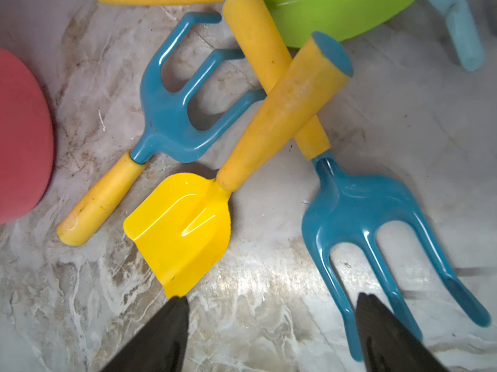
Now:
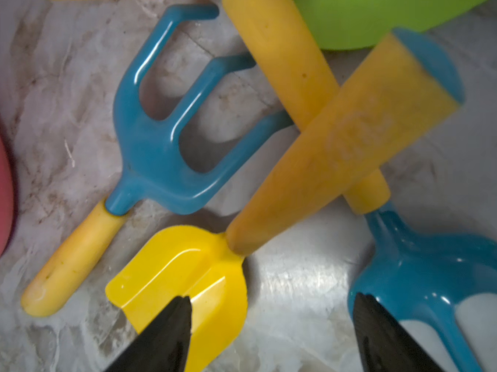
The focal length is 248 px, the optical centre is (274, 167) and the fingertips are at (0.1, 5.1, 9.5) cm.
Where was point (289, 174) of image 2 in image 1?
[258, 121]
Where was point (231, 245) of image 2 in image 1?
[220, 183]
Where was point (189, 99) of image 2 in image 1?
[196, 78]
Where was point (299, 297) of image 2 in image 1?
[270, 230]
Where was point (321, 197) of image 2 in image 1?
[277, 138]
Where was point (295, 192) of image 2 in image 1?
[262, 134]
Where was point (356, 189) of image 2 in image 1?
[305, 140]
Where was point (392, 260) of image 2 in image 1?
[333, 195]
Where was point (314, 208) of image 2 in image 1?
[274, 146]
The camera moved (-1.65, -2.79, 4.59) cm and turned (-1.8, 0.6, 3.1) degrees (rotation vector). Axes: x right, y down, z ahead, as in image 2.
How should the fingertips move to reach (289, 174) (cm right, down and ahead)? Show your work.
Match in image 1: (258, 121)
Lens distortion: small, but non-square pixels can throw off triangulation
Estimated depth ≈ 8.4 cm
Right of the camera = (x - centre x) × depth / focal length = (289 - 274) × 8.4 / 248 = 0.5 cm
Down from the camera = (y - centre y) × depth / focal length = (174 - 167) × 8.4 / 248 = 0.2 cm
Offset = (right, down, depth) - fingertips = (0.5, 0.2, 8.4) - (0.1, 5.1, 9.5) = (0.4, -4.9, -1.1) cm
Would the fingertips close on that exact spot? no
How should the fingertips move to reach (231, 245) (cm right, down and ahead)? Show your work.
Match in image 1: (220, 183)
Lens distortion: small
Corrected for the turn = (220, 183) rotated by (1.8, -0.6, -3.1) degrees = (218, 178)
Shift in y = 178 - 245 = -67 px
Pixels from centre = 178 - 167 = 11 px
Depth = (focal length × move down - pixels from centre × move ahead) / shift = (248 × (-2.79) - 11 × 4.59) / (-67) = (-691.92 - 50.49) / (-67) = -742.41 / (-67) = 11.1 cm
Right of the camera ≈ -1.9 cm
Down from the camera ≈ 3.3 cm
Offset = (right, down, depth) - fingertips = (-1.9, 3.3, 11.1) - (0.1, 5.1, 9.5) = (-2.0, -1.8, 1.6) cm
Would the fingertips close on that exact spot? no
